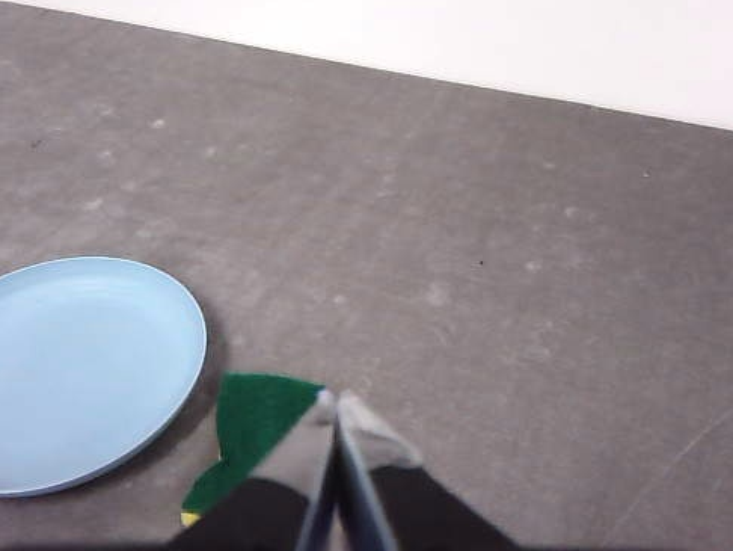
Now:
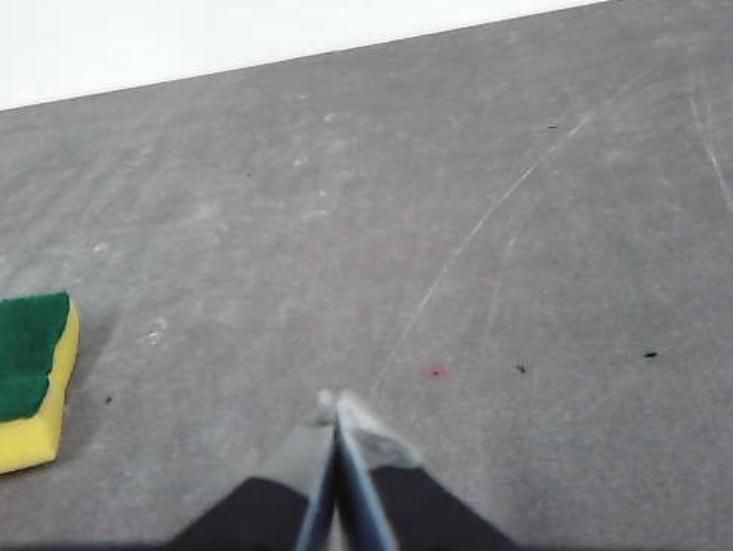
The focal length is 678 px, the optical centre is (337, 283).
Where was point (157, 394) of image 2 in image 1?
hidden
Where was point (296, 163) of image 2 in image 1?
[529, 267]
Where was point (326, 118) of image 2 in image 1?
[567, 212]
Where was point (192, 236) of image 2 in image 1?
[422, 325]
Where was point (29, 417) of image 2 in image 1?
hidden
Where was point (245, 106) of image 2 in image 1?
[489, 154]
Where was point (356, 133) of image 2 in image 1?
[594, 250]
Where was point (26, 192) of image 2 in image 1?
[276, 187]
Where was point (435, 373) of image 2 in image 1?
out of view
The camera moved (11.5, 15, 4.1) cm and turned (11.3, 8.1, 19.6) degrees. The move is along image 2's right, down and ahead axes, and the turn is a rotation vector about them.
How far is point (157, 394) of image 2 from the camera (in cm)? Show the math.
Same point in image 1: hidden, so can't triangulate
Depth by eye ≈ 33.1 cm
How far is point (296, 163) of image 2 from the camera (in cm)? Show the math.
Same point in image 1: (529, 267)
Lens distortion: small
Without the rotation = (529, 267) rotated by (-11.3, -8.1, -19.6) degrees = (438, 351)
Disparity in y = 351 - 163 = 188 px
Pixels from centre = 351 - 283 = 68 px
Depth = (focal length × move down - pixels from centre × move ahead) / disparity = (678 × 15 - 68 × 4.1) / 188 = (10170 - 278.8) / 188 = 9891.2 / 188 = 52.6 cm
